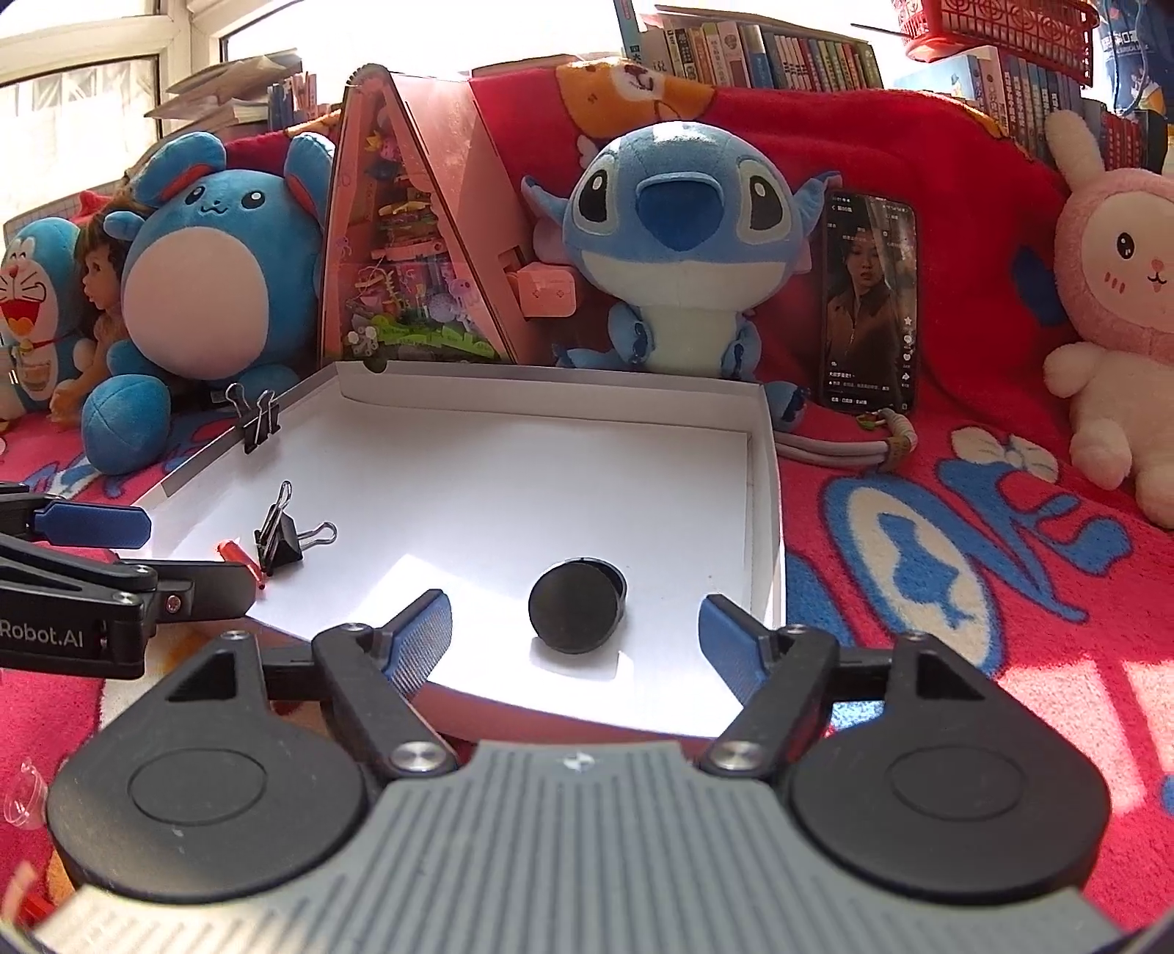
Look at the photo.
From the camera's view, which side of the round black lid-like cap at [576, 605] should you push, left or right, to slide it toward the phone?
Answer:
left
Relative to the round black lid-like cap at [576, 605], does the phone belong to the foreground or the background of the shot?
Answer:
the background
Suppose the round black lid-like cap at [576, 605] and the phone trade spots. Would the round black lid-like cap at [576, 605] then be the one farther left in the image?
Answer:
no
